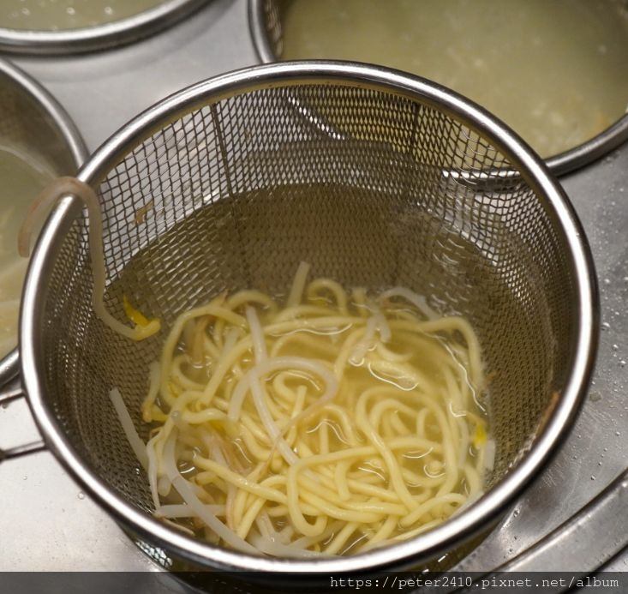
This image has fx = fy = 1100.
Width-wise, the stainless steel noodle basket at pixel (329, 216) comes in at five inches.
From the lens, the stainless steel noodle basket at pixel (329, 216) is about twelve inches away.
